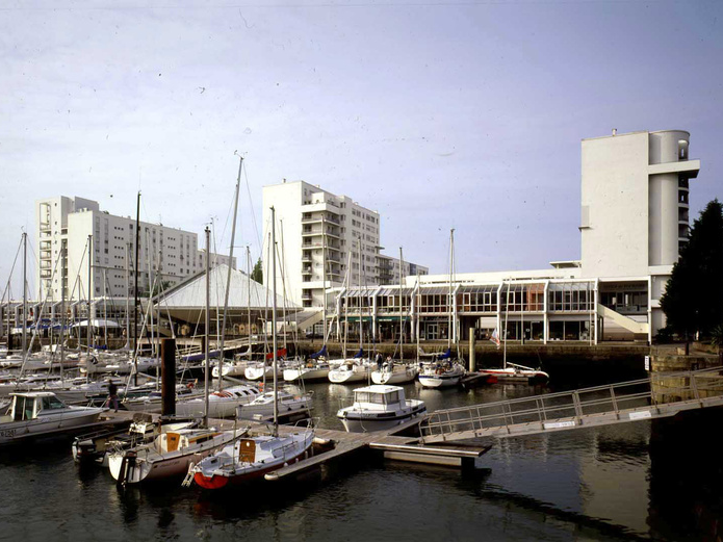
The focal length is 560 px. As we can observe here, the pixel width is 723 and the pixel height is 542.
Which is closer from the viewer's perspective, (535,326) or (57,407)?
(57,407)

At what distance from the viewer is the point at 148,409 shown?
3408 cm

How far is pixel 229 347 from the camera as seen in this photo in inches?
2666

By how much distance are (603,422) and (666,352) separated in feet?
72.6

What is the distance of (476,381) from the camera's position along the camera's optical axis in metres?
51.9

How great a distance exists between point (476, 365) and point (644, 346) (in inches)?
673

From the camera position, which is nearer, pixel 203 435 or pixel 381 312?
pixel 203 435

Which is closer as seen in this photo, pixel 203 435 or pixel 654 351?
pixel 203 435

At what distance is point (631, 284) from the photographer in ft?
251

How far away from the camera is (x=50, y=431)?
27.7 metres

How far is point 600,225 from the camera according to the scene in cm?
7711

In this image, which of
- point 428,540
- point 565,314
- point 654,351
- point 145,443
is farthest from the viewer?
point 565,314

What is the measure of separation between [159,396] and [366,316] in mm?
44541

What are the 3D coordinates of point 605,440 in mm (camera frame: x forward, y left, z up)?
(27485, -12248, -8501)

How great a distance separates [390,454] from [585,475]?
7919 mm

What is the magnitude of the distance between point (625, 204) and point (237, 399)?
62.8m

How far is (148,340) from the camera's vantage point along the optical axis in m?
75.4

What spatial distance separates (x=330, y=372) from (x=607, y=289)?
153ft

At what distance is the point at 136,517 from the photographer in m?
18.4

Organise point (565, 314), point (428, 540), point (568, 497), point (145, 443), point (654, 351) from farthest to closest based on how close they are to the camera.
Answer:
point (565, 314)
point (654, 351)
point (145, 443)
point (568, 497)
point (428, 540)

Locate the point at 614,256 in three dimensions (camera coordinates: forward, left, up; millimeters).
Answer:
(75697, -34891, 1988)

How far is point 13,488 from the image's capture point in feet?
70.3

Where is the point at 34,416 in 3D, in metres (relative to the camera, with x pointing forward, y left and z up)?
(27.52, 15.92, -7.11)
